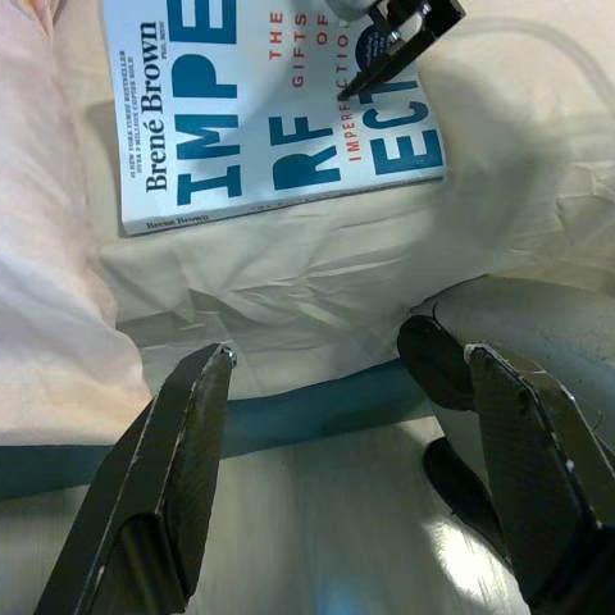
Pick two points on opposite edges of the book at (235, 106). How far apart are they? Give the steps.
Real span ≈ 18.5 cm
Endpoints: (116, 117), (422, 90)
Span in the image = sqrt((422 - 116)^2 + (117 - 90)^2) = 307 px
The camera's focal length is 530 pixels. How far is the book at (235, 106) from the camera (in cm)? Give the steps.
Distance = focal length * real span / span in the image = 530 * 18.5 / 307 = 31.9 cm
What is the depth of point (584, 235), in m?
0.371
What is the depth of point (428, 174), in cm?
32.1
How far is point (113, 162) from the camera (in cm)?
31.6
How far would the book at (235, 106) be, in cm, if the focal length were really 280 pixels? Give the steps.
Distance = focal length * real span / span in the image = 280 * 18.5 / 307 = 16.9 cm
